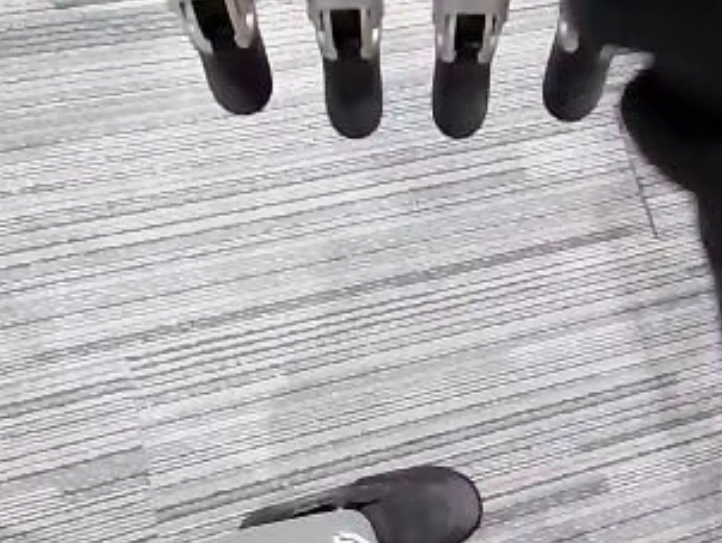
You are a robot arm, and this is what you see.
1. Tell me how far into the scene point 555,3 sits, measured from the camera. In cm, please. Leave out the unit.
70.3
2. Depth to point 96,285, please. In cm, please. Leave out the unit.
58.6
3. Is it more than 40 cm from the camera to point 1,357? Return a boolean.
true
4. What depth does the camera see point 421,199 at, in cm? Leave out the unit.
62.9
5. Point 469,173 is how far from the camera, in cm? Leave out the unit.
64.0
